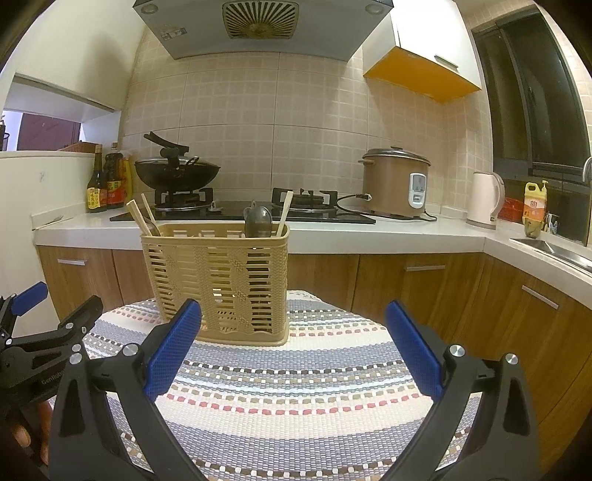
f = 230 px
> Please report the distance between the lens and pixel (x=406, y=204). A rough figure will do.
approximately 71 centimeters
> Work out how far pixel (x=299, y=429) is from the camera's viewpoint. A rough figure will do.
approximately 15 centimeters
> Let me know whether pixel (x=289, y=197) is farther from the camera than 16 centimeters.
yes
> Camera distance of pixel (x=177, y=355)? A rough figure will do.
approximately 8 centimeters
> Looking at this photo, what's the depth of pixel (x=266, y=370)? A rough figure will do.
approximately 23 centimeters
> Find the distance between pixel (x=250, y=262) and the camera. A rough figure will do.
approximately 24 centimeters
